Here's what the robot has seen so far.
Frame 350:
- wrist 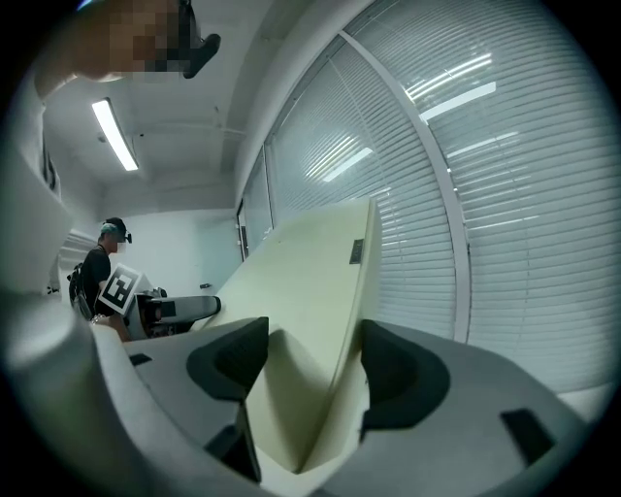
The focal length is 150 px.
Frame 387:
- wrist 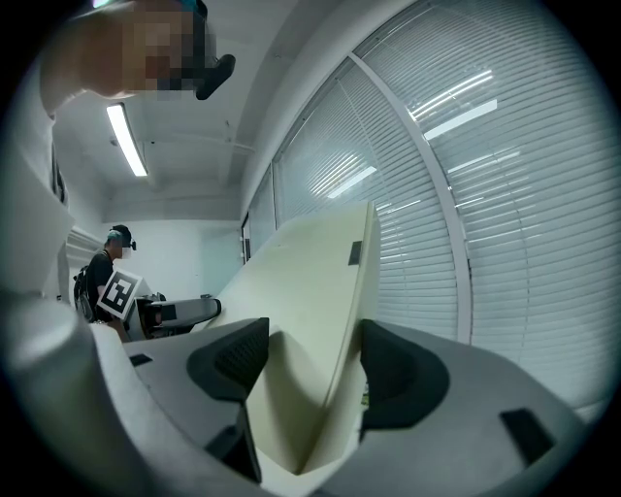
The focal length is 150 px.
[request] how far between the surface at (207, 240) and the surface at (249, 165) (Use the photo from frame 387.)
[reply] 167 cm.
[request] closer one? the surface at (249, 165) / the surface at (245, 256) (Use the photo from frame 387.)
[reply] The surface at (249, 165).
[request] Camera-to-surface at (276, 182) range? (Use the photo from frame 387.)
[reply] 127 cm.
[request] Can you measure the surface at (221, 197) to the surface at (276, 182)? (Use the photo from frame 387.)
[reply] 243 cm.
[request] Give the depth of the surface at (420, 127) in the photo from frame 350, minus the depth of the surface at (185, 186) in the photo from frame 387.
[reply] -222 cm.
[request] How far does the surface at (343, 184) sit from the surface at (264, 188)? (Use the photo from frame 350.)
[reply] 97 cm.
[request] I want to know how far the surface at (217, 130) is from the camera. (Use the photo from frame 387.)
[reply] 170 cm.
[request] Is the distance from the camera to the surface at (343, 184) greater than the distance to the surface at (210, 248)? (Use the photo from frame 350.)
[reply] Nope.
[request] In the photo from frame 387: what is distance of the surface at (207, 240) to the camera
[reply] 258 cm.
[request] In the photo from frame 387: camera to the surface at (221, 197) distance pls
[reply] 291 cm.
